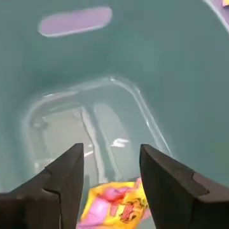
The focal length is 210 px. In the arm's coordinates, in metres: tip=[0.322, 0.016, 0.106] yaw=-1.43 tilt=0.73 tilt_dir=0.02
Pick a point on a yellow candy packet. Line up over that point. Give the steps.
Yellow candy packet: pixel (116, 203)
Going straight down, the gripper lands at: (93, 171)
Offset right in the image ≈ 0.017 m
Offset up in the image ≈ -0.029 m
Image right, in the arm's axes = (cos(yaw), sin(yaw)) = (cos(-1.43), sin(-1.43)) = (0.140, -0.990)
Image up, in the arm's axes = (-sin(yaw), cos(yaw)) = (0.990, 0.140)
Move = offset right × image right + offset up × image up = 0.017 × (0.140, -0.990) + (-0.029) × (0.990, 0.140) = (-0.026, -0.021) m
Goal = tip + move = (0.322, 0.016) + (-0.026, -0.021) = (0.296, -0.005) m
Length of the move = √((-0.026)² + (-0.021)²) = 0.033 m
Lined up before moving (within 0.02 m)? 0.033 ≥ 0.02, so no
